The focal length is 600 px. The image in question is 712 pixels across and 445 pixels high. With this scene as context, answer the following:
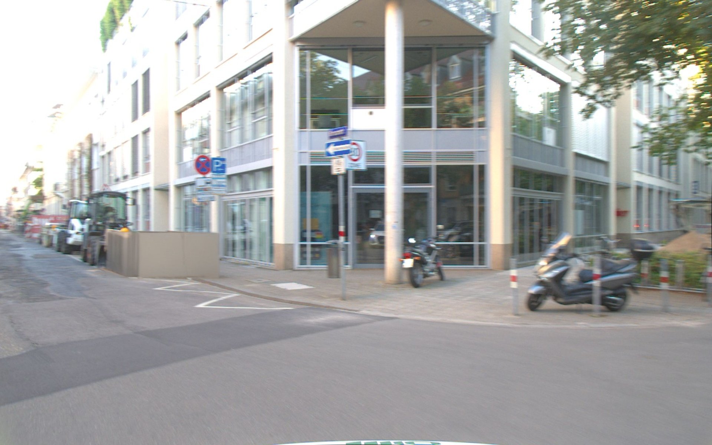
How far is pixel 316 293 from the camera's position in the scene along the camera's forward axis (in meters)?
13.4

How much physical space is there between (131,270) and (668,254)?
45.5 ft

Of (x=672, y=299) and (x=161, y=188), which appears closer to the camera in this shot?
(x=672, y=299)

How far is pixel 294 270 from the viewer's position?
18.0 meters

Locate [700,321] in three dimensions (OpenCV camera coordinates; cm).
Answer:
(571, 165, 1009)

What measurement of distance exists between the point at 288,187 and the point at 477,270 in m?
6.09

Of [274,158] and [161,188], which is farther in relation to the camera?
[161,188]

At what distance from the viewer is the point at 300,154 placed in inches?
709

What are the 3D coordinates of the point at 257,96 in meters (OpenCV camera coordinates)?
(-3.58, -4.00, 20.48)

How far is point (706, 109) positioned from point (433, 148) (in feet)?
41.6

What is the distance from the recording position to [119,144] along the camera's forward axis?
4076cm

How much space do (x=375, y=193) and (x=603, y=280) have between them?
332 inches

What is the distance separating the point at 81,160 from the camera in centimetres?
5819

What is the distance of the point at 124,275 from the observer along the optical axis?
56.3 ft

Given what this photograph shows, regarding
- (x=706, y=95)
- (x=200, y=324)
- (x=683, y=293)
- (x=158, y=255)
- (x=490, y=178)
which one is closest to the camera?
(x=200, y=324)

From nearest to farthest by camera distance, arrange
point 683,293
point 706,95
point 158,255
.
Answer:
1. point 683,293
2. point 158,255
3. point 706,95

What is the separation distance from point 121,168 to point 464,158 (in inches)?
1167

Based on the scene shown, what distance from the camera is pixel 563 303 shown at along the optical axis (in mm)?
10605

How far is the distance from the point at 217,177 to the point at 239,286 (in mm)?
3318

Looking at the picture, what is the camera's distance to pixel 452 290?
44.5 feet

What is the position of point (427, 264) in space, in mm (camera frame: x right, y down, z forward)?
(1533, 1026, 13991)

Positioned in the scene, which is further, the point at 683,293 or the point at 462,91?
the point at 462,91

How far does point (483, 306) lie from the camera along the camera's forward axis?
1157cm
